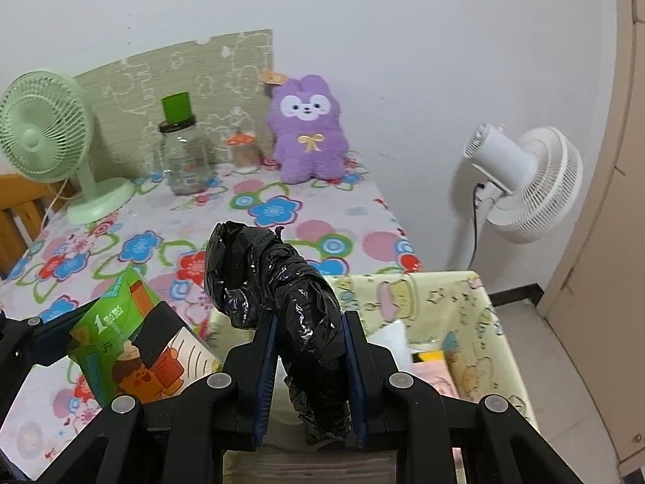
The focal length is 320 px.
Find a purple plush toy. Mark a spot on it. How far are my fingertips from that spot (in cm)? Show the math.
Where the fingertips would meet: pixel (310, 328), depth ≈ 12.9 cm
Purple plush toy: pixel (303, 118), depth ≈ 53.8 cm
Forward = object depth − fingertip depth = 53.8 − 12.9 = 40.9 cm
Right of the fingertips ≈ -0.9 cm
Down from the fingertips ≈ -25.8 cm
Straight-line distance = √(forward² + right² + down²) = √(40.9² + (-0.9)² + (-25.8)²) = 48.4 cm
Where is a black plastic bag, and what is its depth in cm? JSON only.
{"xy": [255, 273], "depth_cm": 12.2}
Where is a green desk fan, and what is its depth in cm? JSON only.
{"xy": [53, 141], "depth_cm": 38.0}
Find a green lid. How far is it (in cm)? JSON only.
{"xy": [178, 104], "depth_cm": 47.5}
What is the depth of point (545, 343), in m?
0.99
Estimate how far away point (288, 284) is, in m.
0.11
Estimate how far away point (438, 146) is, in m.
0.71
